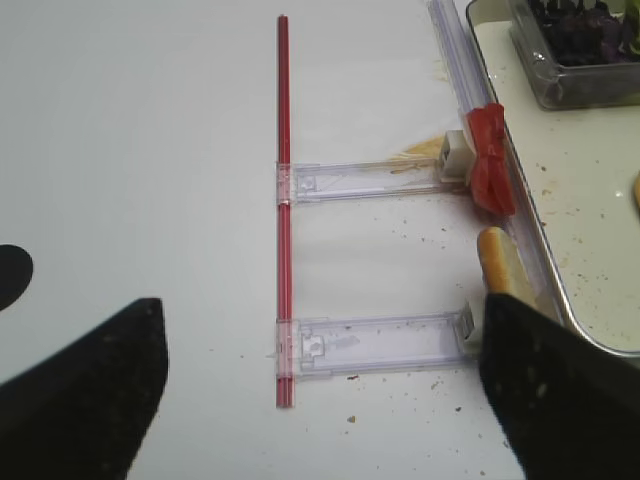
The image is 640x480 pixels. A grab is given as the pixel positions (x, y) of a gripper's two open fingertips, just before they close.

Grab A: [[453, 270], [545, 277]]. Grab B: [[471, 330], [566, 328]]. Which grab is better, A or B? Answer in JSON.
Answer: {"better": "A", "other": "slips"}

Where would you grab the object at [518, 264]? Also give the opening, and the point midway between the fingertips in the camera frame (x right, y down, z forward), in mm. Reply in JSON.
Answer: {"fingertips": [[455, 277], [543, 272]], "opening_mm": 53, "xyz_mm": [109, 36, 302]}

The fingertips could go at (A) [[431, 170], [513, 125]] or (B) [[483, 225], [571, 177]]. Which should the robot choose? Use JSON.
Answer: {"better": "A", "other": "slips"}

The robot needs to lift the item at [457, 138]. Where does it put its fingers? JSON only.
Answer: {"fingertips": [[417, 164], [532, 153]]}

